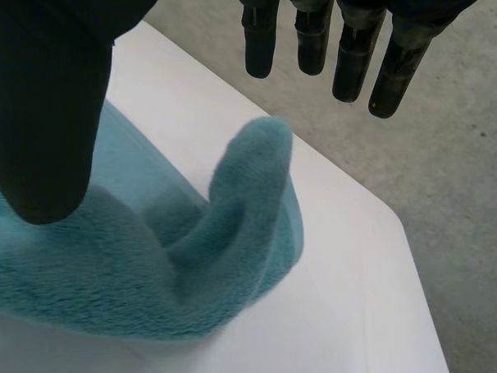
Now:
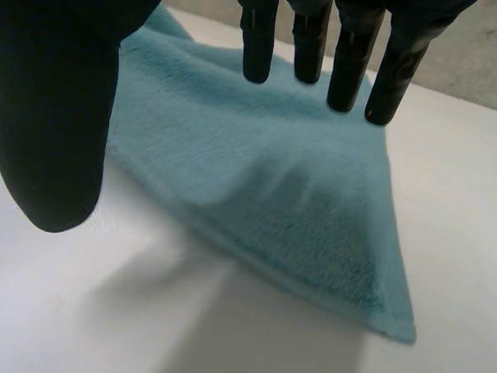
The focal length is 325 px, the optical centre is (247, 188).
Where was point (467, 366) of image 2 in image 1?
out of view
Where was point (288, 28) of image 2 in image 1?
[179, 29]
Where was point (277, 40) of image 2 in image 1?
[165, 37]
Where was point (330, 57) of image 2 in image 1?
[214, 74]
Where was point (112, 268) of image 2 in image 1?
out of view
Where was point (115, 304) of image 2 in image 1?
out of view
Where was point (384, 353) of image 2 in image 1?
out of view
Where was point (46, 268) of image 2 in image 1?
out of view
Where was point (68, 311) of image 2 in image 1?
out of view
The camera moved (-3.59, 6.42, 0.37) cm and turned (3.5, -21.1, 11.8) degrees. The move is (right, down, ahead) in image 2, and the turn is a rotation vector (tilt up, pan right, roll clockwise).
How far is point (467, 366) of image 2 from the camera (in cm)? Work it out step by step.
Same point in image 1: out of view, so can't triangulate
Depth by eye ≈ 24.5 cm
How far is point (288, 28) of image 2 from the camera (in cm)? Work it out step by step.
Same point in image 1: (179, 29)
Lens distortion: small
Without the rotation = (179, 29) rotated by (-3.5, 21.1, -11.8) degrees = (272, 61)
Shift in y = 61 - 28 = 33 px
Pixels from centre = 61 - 188 = -127 px
Depth = (focal length * move down - pixels from centre * move ahead) / shift = (325 * 6.42 - (-127) * 0.37) / 33 = (2086.5 - (-46.99)) / 33 = 2133.49 / 33 = 64.7 cm
